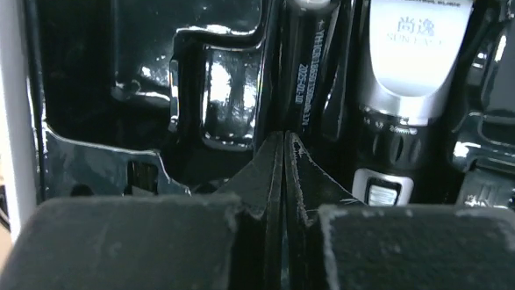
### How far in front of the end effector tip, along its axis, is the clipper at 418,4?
1.2 inches

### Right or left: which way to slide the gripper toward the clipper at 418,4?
right

